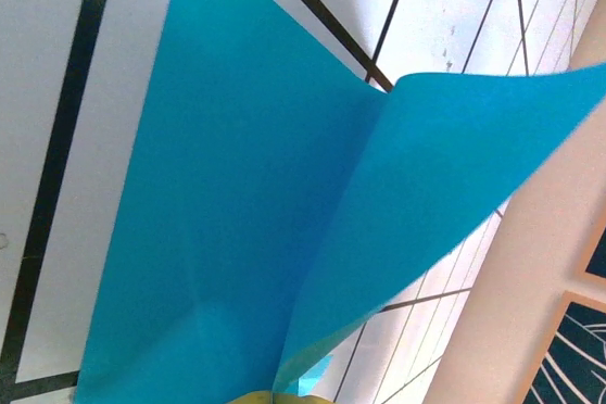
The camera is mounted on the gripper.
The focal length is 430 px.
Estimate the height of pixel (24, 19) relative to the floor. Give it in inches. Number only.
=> 0.0
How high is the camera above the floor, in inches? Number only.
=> 2.8
